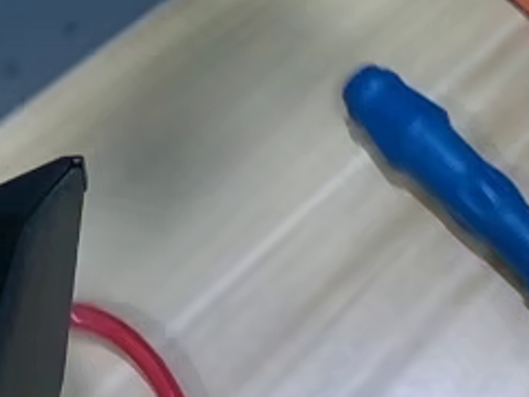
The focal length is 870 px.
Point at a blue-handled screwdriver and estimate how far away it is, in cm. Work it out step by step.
Position in the image: (406, 126)
Endpoints: (456, 220), (501, 175)
Size in the image = sqrt((501 - 456)**2 + (220 - 175)**2) = 64 px
Physical size ~ 1.8 cm
Depth = focal length * physical size / size in the image = 870 * 1.8 / 64 = 24.5 cm
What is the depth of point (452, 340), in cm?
23.8
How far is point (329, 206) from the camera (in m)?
0.266
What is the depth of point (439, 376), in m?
0.232
